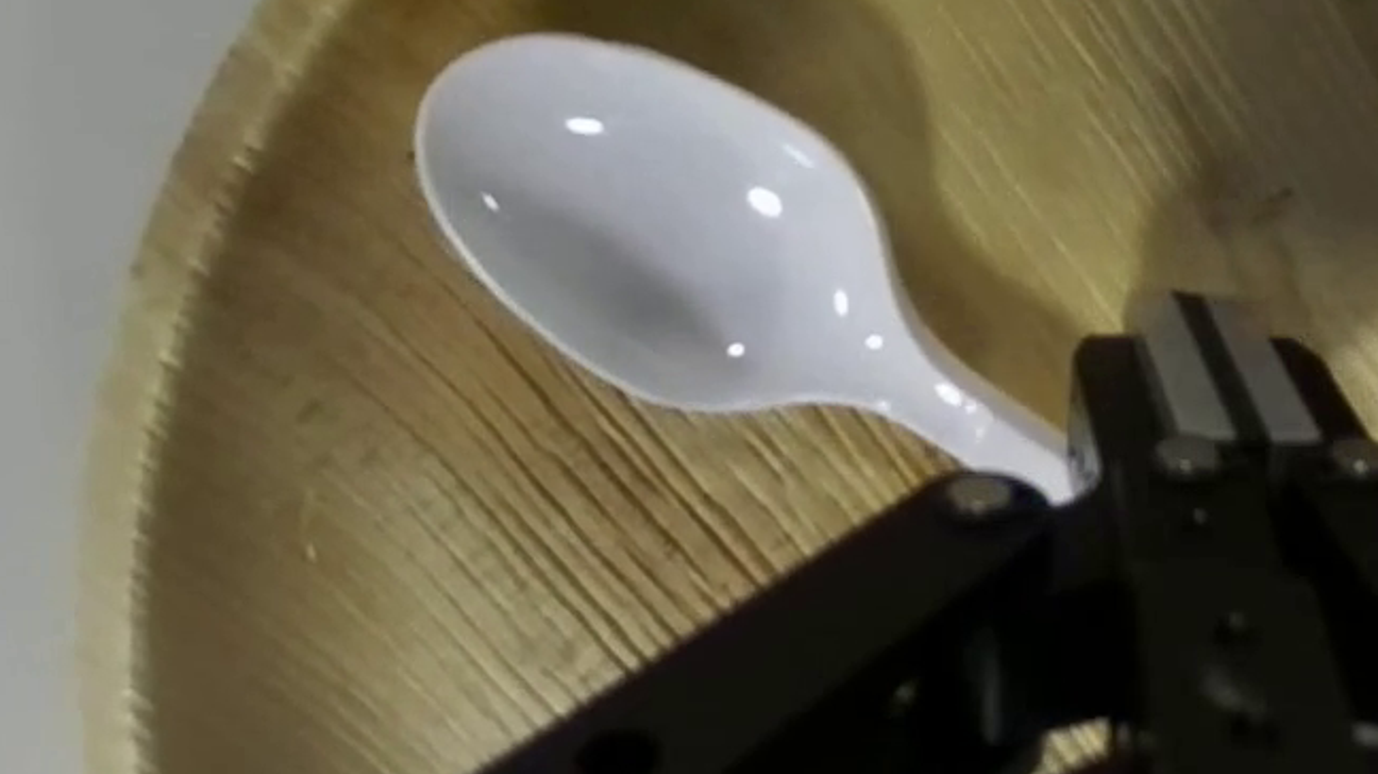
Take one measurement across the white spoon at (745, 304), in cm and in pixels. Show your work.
Physical size ≈ 3.7 cm
Endpoints: (692, 411), (826, 142)
Size in the image = √((826 - 692)² + (411 - 142)²) = 301 px
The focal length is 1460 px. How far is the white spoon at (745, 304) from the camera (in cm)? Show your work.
Distance = focal length · physical size / size in the image = 1460 · 3.7 / 301 = 17.9 cm
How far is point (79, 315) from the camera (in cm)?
18.6
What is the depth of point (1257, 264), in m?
0.174
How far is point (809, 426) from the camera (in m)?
0.179
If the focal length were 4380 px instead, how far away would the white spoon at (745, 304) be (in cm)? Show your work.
Distance = focal length · physical size / size in the image = 4380 · 3.7 / 301 = 53.8 cm
